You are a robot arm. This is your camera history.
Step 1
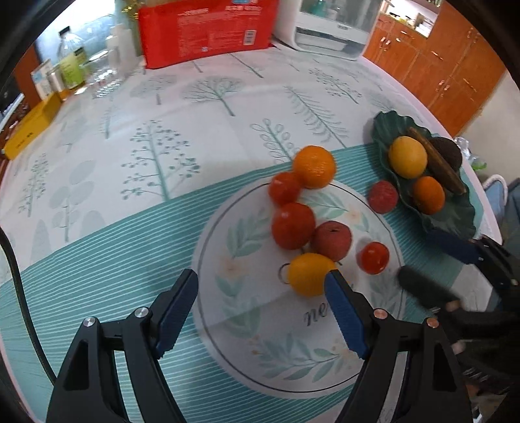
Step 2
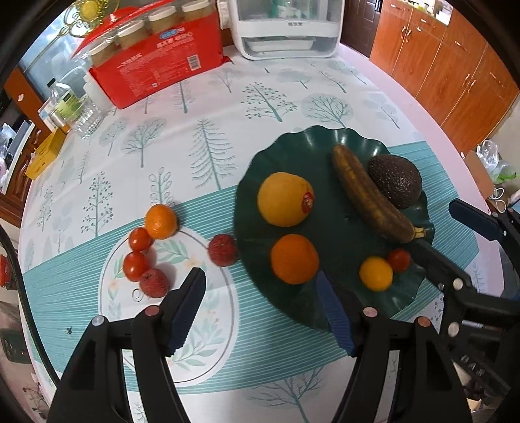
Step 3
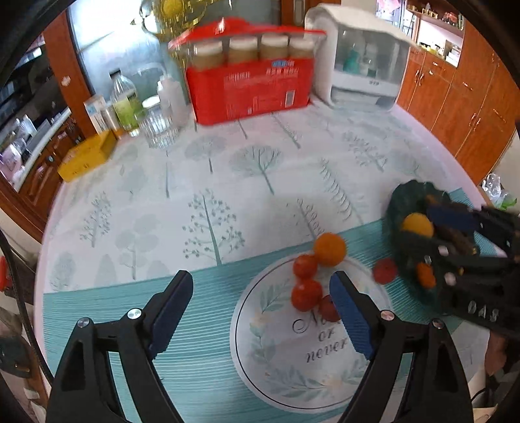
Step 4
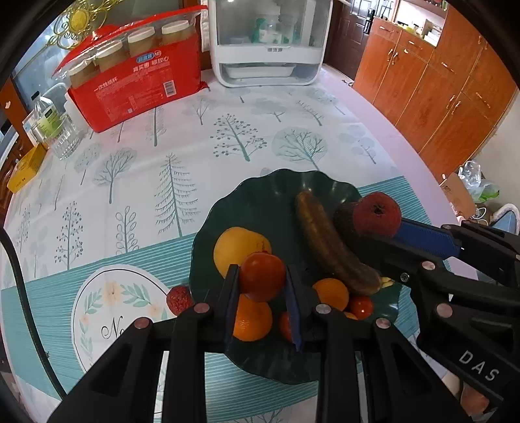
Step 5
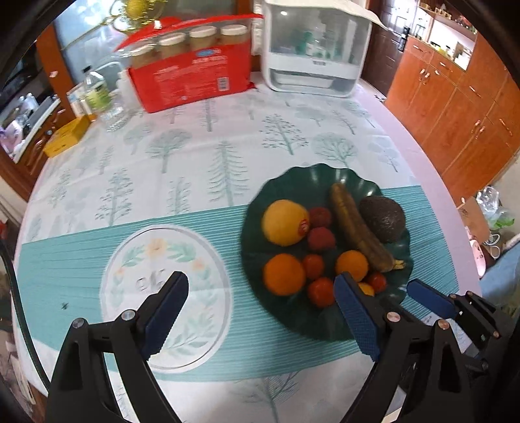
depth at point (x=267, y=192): 26.7 centimeters.
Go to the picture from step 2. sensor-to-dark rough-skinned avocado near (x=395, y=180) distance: 17.6 centimeters.
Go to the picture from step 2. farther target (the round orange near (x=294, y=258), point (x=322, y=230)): Point (x=322, y=230).
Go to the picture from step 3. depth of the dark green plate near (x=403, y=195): 26.7 centimeters.
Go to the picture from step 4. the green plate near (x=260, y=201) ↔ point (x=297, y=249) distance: 7.2 centimeters.
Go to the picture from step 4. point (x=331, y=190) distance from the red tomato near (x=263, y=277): 17.6 centimeters.
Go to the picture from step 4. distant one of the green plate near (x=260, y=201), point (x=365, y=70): Point (x=365, y=70).
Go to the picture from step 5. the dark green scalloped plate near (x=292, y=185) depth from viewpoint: 28.0 centimeters.
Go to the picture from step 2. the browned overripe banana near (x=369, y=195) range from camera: 18.4 centimeters.
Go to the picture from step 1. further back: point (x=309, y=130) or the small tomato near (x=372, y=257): Point (x=309, y=130).
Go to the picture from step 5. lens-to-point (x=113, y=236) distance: 25.9 centimeters.
